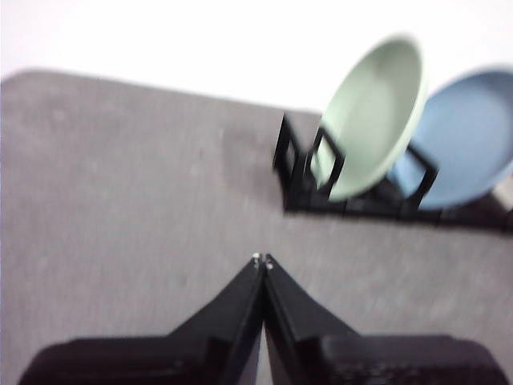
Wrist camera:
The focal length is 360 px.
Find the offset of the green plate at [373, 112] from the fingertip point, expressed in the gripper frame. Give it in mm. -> right: 142, then up: 5, then forward: 358
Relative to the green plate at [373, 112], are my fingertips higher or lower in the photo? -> lower
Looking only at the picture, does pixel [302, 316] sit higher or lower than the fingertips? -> lower
